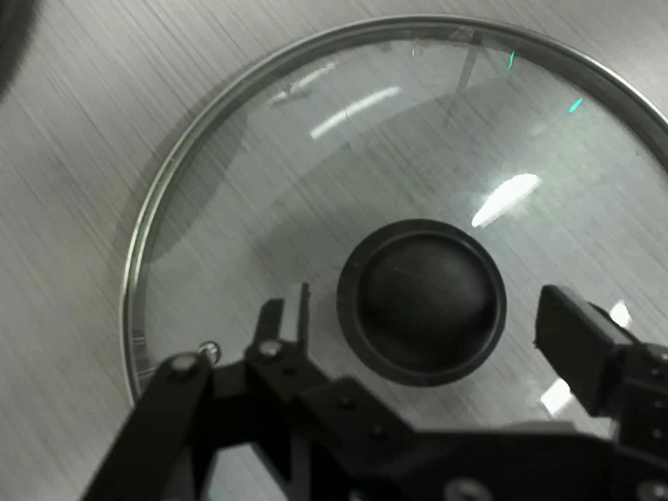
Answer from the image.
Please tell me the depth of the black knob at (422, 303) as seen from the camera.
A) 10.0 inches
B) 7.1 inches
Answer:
B
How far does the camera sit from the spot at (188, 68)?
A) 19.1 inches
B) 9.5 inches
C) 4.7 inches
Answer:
B
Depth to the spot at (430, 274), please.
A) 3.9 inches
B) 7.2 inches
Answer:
B
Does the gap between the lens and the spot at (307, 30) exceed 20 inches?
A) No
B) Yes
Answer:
A
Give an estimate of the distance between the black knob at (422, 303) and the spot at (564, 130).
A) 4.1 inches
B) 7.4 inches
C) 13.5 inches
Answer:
A
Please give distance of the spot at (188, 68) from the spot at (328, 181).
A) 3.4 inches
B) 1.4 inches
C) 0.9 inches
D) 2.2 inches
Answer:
A
